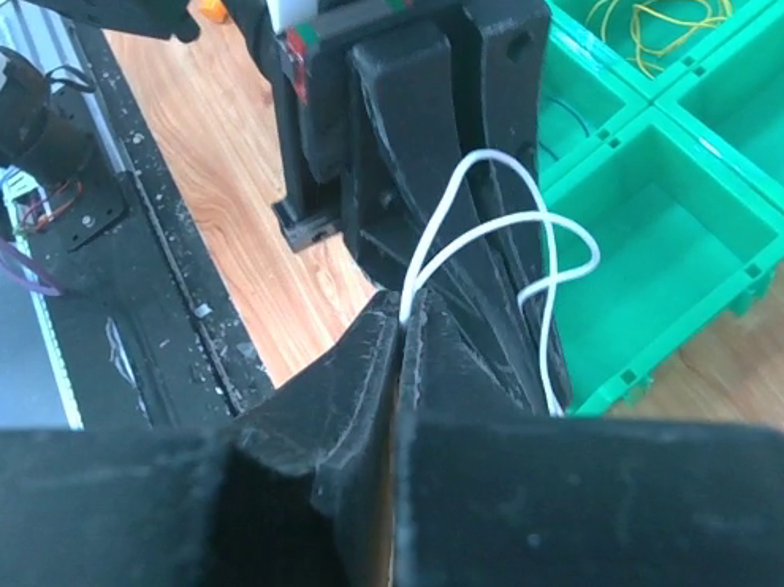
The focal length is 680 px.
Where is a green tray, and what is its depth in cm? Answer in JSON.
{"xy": [688, 228], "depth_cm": 46.0}
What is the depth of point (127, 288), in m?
0.590
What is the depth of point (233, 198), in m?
0.598
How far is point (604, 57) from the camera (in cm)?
44.2
